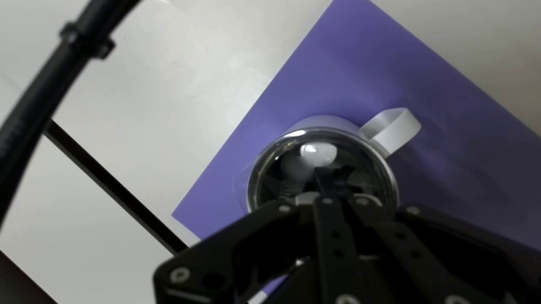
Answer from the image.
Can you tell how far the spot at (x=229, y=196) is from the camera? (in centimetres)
I'd say 29.4 centimetres.
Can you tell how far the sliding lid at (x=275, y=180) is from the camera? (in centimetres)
I'd say 18.5 centimetres.
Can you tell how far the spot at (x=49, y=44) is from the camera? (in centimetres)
I'd say 29.5 centimetres.
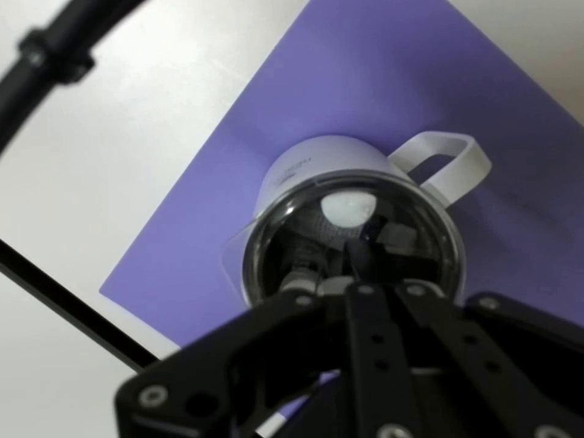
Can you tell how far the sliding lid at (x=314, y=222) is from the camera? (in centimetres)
I'd say 17.9 centimetres.
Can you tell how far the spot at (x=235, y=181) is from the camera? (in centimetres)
I'd say 26.2 centimetres.
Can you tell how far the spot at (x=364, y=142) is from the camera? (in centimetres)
I'd say 24.9 centimetres.
